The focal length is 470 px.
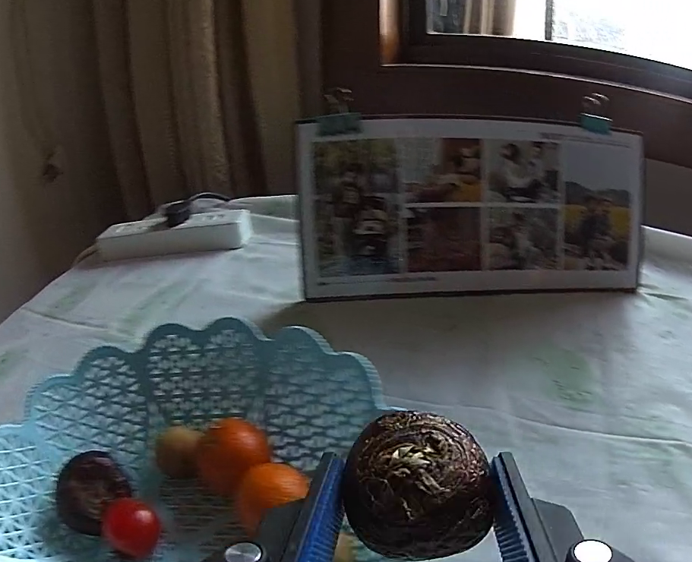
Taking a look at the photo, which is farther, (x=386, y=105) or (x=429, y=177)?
(x=386, y=105)

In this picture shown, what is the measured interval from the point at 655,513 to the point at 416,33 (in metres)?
0.871

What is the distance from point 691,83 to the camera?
2.054 ft

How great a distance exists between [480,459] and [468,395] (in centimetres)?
16.4

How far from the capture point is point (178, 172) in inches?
31.60

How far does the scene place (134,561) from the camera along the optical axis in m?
0.174

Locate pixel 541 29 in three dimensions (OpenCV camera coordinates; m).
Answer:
(0.365, -0.526, 0.789)

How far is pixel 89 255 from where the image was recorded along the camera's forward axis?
526mm

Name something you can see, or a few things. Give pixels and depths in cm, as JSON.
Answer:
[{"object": "curtain", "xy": [153, 19], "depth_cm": 67.1}, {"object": "red cherry tomato", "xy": [131, 527], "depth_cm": 16.8}, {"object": "light blue lattice basket", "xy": [38, 481], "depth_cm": 18.8}, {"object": "small yellowish fruit", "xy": [178, 450], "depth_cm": 21.3}, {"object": "white power strip", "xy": [176, 232], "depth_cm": 48.7}, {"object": "photo board", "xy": [469, 207], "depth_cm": 35.7}]

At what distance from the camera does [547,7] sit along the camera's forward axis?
765 millimetres

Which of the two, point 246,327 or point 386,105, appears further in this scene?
point 386,105

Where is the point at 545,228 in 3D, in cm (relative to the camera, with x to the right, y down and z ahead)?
(16.0, -4.7, 35.6)

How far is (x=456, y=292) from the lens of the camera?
0.368 meters

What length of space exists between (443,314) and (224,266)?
22.3 centimetres

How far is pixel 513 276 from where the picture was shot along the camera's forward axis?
0.364 meters

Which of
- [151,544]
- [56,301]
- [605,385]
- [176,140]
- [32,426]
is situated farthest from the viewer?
[176,140]

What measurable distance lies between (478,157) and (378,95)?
1.604 ft

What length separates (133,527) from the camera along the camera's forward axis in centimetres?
16.8
